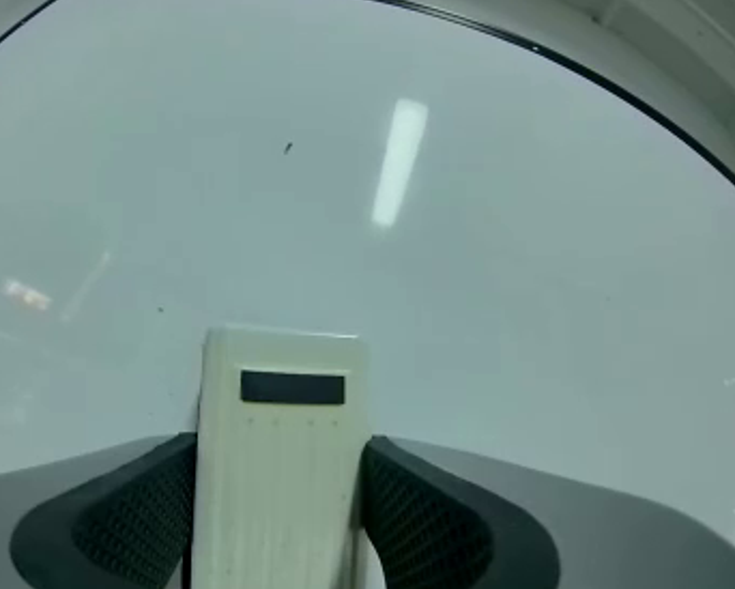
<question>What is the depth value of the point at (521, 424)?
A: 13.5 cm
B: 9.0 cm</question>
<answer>A</answer>
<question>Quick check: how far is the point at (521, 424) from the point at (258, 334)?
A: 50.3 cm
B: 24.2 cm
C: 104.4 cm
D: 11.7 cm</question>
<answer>D</answer>
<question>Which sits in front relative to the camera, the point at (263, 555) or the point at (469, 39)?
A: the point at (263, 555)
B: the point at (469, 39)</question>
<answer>A</answer>
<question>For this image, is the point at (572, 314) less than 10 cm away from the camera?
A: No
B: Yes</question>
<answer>A</answer>
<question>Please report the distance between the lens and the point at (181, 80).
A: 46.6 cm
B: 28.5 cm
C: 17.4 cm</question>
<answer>C</answer>
